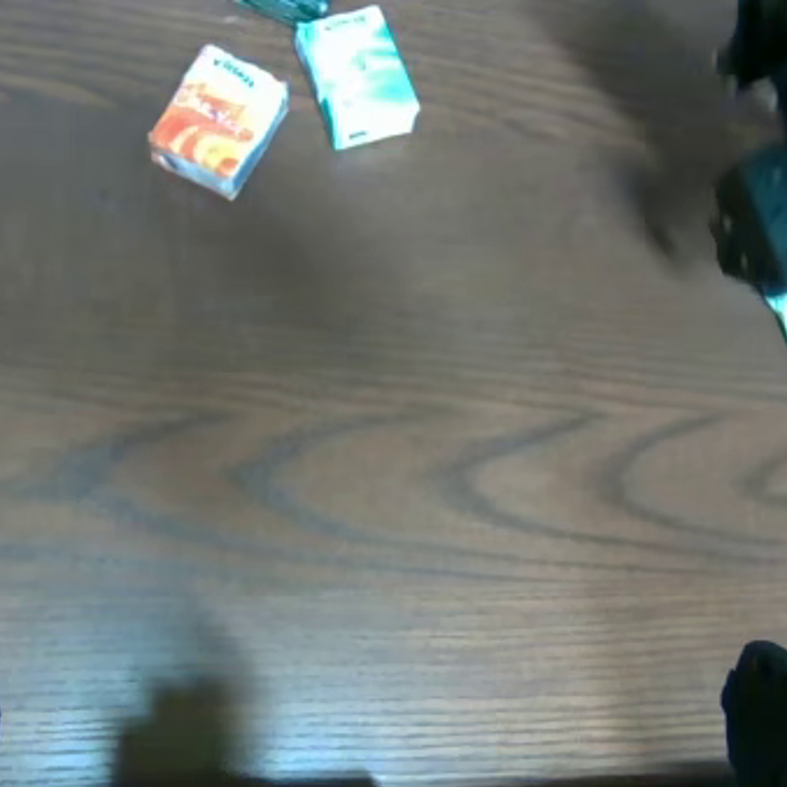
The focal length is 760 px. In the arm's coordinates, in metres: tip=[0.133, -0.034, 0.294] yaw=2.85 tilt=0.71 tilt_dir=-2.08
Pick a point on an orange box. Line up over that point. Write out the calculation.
Orange box: at (231, 103)
Spot straight below the gripper: (233, 622)
Offset right in the picture ≈ -0.016 m
Offset up in the picture ≈ 0.280 m
Picture right, in the arm's axes = (cos(yaw), sin(yaw)) = (cos(2.85), sin(2.85)) = (-0.958, 0.287)
Picture up, in the arm's axes = (-sin(yaw), cos(yaw)) = (-0.287, -0.958)
Move = offset right × picture right + offset up × picture up = -0.016 × (-0.958, 0.287) + 0.280 × (-0.287, -0.958) = (-0.065, -0.273) m
Goal = tip + move = (0.133, -0.034) + (-0.065, -0.273) = (0.068, -0.307) m
Length of the move = √((-0.065)² + (-0.273)²) = 0.281 m
Already lined up (within 0.02 m)? 0.281 ≥ 0.02, so no
